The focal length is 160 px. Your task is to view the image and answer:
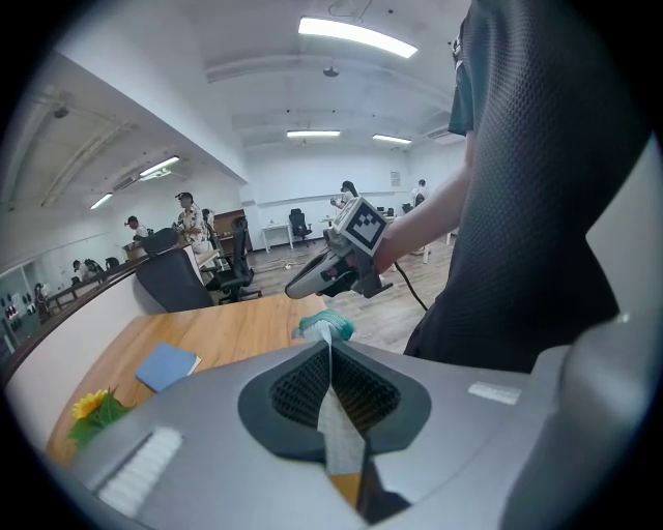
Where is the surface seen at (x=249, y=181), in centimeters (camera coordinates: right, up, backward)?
(-222.2, 225.3, -369.3)

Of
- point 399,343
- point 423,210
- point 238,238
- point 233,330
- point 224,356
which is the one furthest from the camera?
point 238,238

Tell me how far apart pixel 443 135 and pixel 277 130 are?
4297mm

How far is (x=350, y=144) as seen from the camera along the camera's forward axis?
159.31 inches

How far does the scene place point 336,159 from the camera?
4132mm

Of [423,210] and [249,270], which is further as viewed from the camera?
[249,270]

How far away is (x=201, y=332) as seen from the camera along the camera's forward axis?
0.43 meters

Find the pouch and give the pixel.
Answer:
(322,326)

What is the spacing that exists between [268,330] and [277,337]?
0.05 metres

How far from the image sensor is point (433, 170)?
12.503 feet

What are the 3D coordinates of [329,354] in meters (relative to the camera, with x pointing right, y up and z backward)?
(-0.001, -0.064, -0.101)

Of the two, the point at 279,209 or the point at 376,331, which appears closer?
the point at 376,331

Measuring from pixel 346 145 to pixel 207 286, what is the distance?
16.276 ft

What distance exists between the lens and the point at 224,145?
2079mm

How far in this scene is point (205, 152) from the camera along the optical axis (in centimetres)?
152.1

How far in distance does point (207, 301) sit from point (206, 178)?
4299mm

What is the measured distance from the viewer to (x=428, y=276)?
214.8 centimetres

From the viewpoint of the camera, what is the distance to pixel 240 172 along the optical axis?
120.61 inches
